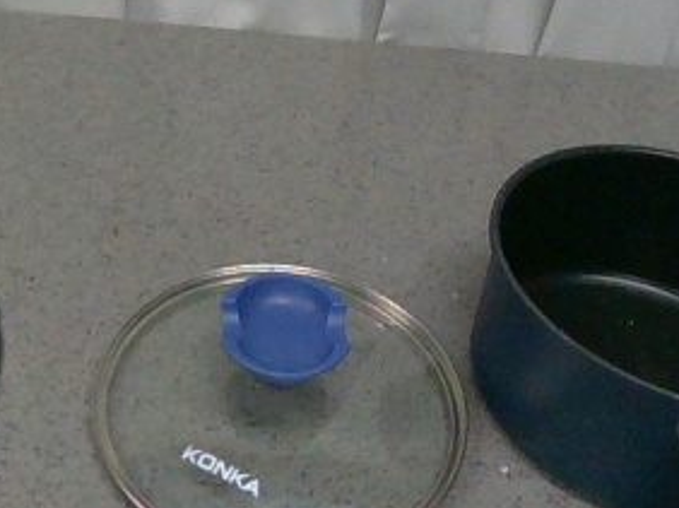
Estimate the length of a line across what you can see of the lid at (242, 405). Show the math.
Real span ≈ 16.6 cm
Edge pixels: (108, 354), (448, 484)
Span in the image = √((448 − 108)² + (484 − 354)²) = 364 px
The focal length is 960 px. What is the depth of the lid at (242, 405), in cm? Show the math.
Depth = focal length × real span ÷ span in the image = 960 × 16.6 ÷ 364 = 43.8 cm
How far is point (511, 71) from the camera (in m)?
0.724
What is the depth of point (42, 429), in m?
0.424
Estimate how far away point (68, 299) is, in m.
0.493
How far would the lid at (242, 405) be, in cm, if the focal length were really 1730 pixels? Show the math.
Depth = focal length × real span ÷ span in the image = 1730 × 16.6 ÷ 364 = 78.9 cm
